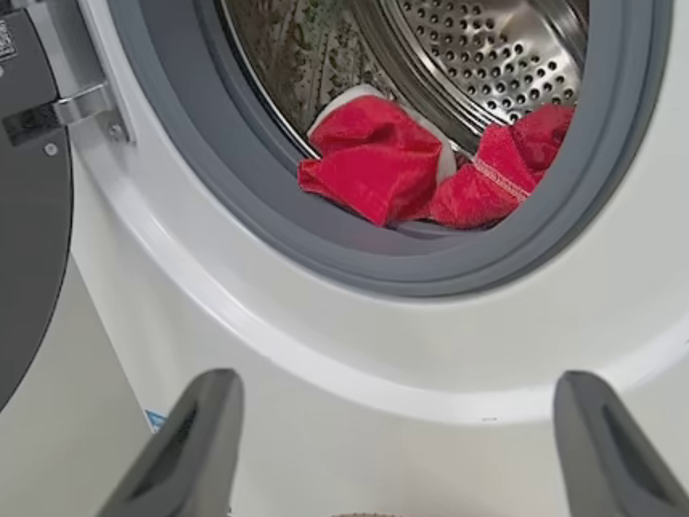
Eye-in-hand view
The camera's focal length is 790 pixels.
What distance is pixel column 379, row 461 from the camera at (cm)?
approx. 54.0 cm
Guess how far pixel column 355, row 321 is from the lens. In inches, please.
approx. 20.3 in
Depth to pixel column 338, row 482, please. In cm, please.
approx. 58.7 cm
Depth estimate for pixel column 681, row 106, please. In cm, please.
approx. 33.0 cm
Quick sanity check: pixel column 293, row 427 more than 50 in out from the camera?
no
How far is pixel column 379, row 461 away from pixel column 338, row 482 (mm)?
approx. 62 mm
